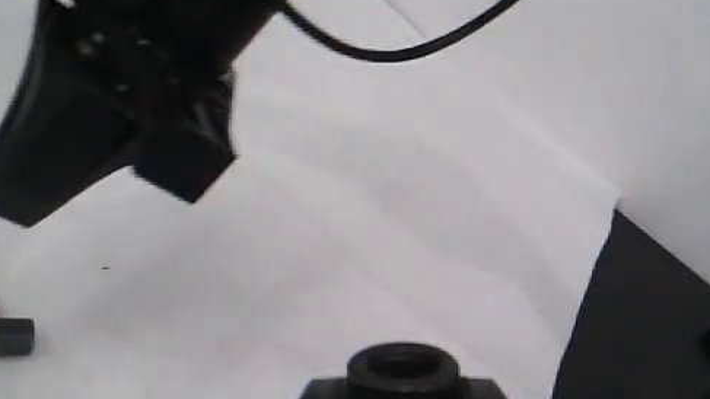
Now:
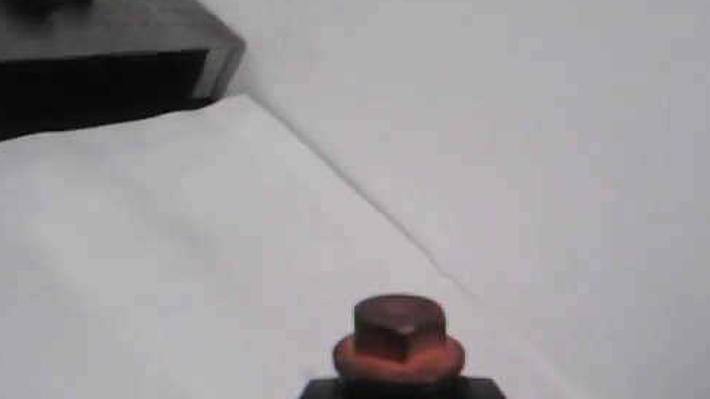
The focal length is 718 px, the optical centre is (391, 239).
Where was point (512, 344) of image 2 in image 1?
[505, 109]
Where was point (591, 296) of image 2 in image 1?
[583, 45]
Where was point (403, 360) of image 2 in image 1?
moved
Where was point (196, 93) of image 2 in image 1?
out of view
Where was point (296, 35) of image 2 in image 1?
out of view
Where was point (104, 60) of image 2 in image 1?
out of view
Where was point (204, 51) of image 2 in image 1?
out of view
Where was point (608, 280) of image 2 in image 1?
[601, 25]
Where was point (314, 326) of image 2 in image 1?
[303, 76]
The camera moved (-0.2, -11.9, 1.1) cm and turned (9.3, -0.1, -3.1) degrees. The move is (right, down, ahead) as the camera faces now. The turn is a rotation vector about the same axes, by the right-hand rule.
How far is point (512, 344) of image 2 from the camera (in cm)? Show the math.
Match in image 1: (505, 109)
Lens distortion: small
Without the rotation = (505, 109) rotated by (-9.3, 0.1, 3.1) degrees = (508, 233)
Shift in y = 233 − 344 = -111 px
Pixels from centre = 233 − 239 = -6 px
Depth = (focal length × move down − pixels from centre × move ahead) ÷ shift = (718 × (-11.9) − (-6) × 1.1) ÷ (-111) = (-8544.2 − (-6.6)) ÷ (-111) = -8537.6 ÷ (-111) = 76.9 cm
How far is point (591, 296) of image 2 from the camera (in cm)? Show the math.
Match in image 1: (583, 45)
Lens distortion: small
Without the rotation = (583, 45) rotated by (-9.3, 0.1, 3.1) degrees = (586, 176)
Shift in y = 176 − 296 = -120 px
Pixels from centre = 176 − 239 = -63 px
Depth = (focal length × move down − pixels from centre × move ahead) ÷ shift = (718 × (-11.9) − (-63) × 1.1) ÷ (-120) = (-8544.2 − (-69.3)) ÷ (-120) = -8474.9 ÷ (-120) = 70.6 cm
